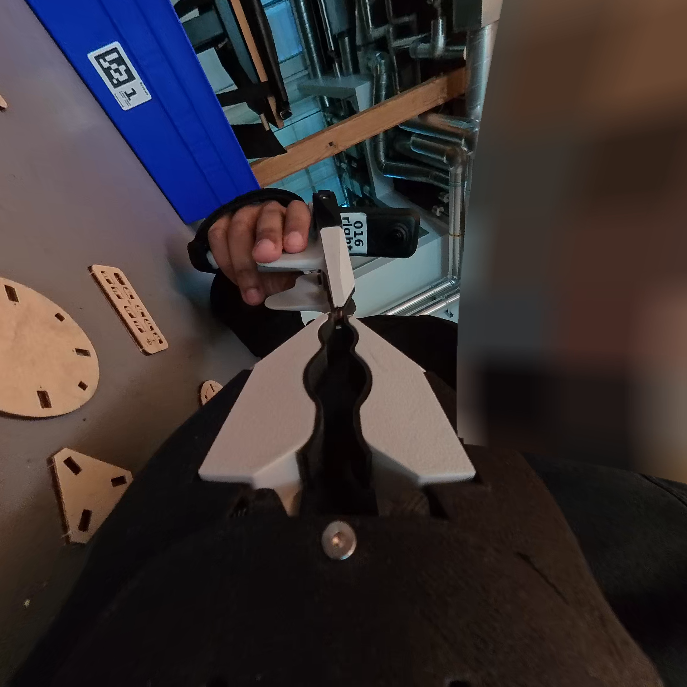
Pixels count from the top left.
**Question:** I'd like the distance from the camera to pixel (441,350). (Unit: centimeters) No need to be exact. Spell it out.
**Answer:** Thirty-five centimetres.

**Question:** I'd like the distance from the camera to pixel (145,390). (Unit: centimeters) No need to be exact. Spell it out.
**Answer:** Fifteen centimetres.

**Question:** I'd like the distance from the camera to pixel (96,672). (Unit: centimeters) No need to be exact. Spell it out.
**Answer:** Four centimetres.

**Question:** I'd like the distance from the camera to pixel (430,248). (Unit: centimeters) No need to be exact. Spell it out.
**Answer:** Three hundred thirty-two centimetres.

